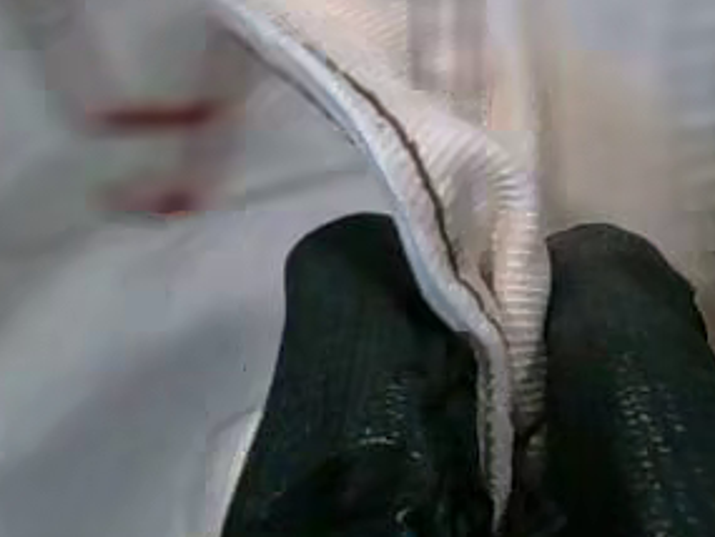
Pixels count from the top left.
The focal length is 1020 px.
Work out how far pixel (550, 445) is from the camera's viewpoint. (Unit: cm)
Approximately 8 centimetres.

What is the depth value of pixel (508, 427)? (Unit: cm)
Approximately 8 centimetres.

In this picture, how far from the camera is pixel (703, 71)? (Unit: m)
Approximately 0.10 metres.

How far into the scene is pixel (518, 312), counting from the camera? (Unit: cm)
Approximately 8 centimetres.

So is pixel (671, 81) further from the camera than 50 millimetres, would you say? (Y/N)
Y.

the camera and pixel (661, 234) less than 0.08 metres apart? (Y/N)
N.

